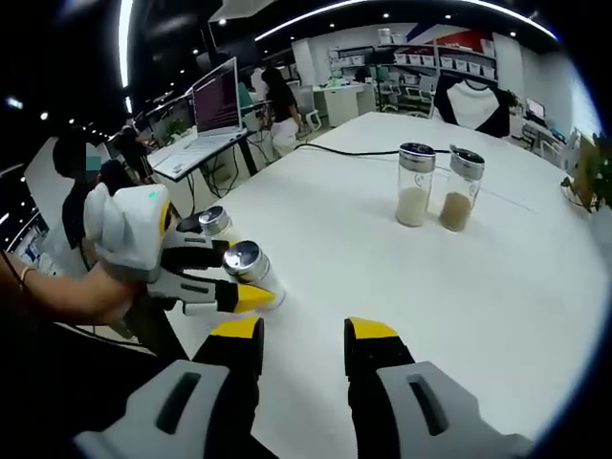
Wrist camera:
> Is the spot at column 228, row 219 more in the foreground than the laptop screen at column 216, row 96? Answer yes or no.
Yes
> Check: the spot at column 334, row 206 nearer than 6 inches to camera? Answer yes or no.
No
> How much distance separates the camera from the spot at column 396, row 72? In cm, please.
Estimated at 324.7 centimeters.
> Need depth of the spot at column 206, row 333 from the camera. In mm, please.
227 millimeters, roughly.
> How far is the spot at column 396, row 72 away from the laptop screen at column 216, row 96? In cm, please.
I'd say 488.2 centimeters.
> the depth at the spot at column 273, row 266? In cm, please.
29.4 centimeters or so.
